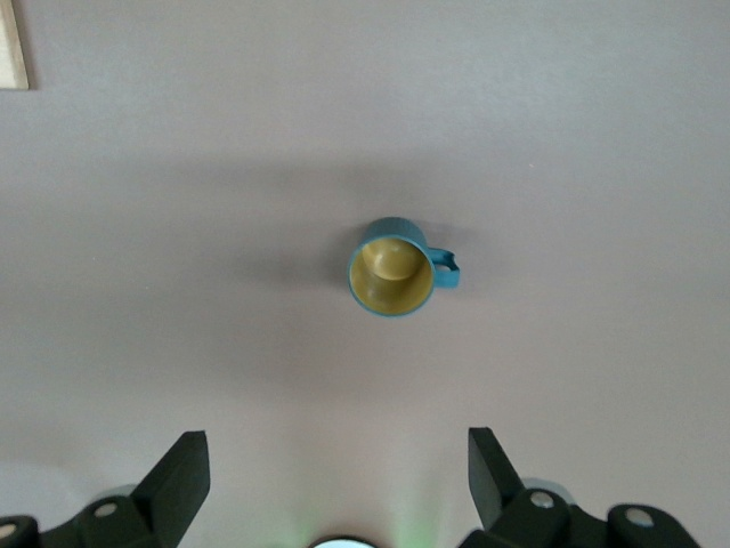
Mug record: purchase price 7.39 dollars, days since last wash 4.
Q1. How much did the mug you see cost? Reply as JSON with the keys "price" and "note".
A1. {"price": null, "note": "The price can't be told from the photo."}

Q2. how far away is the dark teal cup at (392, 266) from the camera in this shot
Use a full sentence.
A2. The dark teal cup at (392, 266) is at a depth of 50.0 cm.

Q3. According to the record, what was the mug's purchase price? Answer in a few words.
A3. 7.39 dollars

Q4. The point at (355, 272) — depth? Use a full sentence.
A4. In camera coordinates, the point at (355, 272) has a depth of 46.2 cm.

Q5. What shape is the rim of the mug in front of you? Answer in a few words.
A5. Round, like a circle

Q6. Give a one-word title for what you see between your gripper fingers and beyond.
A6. Mug

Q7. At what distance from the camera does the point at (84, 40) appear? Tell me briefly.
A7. The point at (84, 40) is at a depth of 46.1 cm.

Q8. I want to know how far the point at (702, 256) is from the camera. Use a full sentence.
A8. The picture puts the point at (702, 256) at a depth of 46.8 cm.

